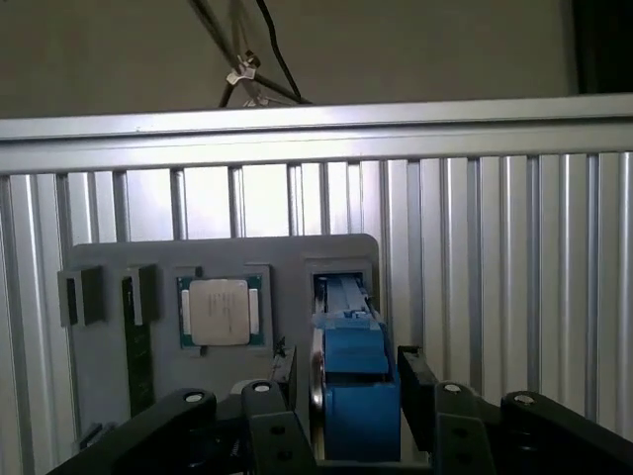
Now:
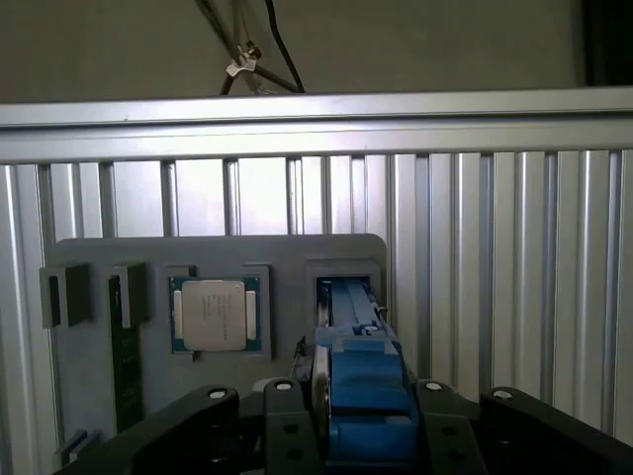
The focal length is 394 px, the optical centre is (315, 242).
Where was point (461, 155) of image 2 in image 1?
[449, 160]
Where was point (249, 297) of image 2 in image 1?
[252, 294]
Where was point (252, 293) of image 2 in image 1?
[255, 291]
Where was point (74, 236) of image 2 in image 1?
[90, 240]
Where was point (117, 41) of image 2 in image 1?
[119, 52]
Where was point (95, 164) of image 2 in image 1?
[109, 173]
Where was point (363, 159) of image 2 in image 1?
[358, 165]
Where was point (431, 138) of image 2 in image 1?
[421, 144]
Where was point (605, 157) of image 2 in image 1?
[584, 160]
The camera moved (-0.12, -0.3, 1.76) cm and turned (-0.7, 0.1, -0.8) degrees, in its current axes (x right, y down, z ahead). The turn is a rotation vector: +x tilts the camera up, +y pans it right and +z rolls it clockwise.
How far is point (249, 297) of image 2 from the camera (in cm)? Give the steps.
In image 1: (252, 294)
Lens distortion: small
With the camera's turn undone = (252, 294) rotated by (0.7, -0.1, 0.8) degrees = (251, 288)
Disparity in y = 288 − 297 = -9 px, too small to triangulate
Depth ≈ 22.8 cm
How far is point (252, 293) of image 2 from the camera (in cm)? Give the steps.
In image 1: (255, 291)
Lens distortion: small
With the camera's turn undone = (255, 291) rotated by (0.7, -0.1, 0.8) degrees = (254, 285)
Disparity in y = 285 − 293 = -8 px, too small to triangulate
Depth ≈ 22.8 cm
